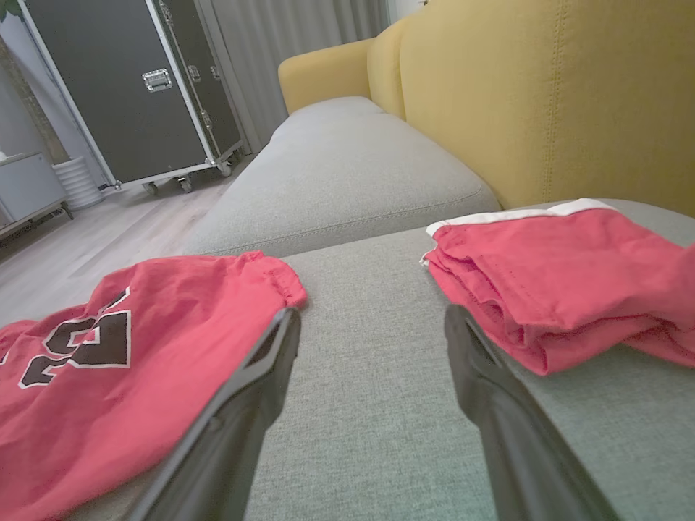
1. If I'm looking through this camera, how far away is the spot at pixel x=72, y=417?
Around 20.7 centimetres.
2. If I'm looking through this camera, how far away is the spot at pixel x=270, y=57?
Around 319.8 centimetres.
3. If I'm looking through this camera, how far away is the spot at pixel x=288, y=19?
Around 308.6 centimetres.
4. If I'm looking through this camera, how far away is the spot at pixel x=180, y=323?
Around 27.4 centimetres.
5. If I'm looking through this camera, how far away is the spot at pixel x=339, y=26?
Around 311.8 centimetres.
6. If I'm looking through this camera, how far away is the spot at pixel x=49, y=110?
Around 303.6 centimetres.
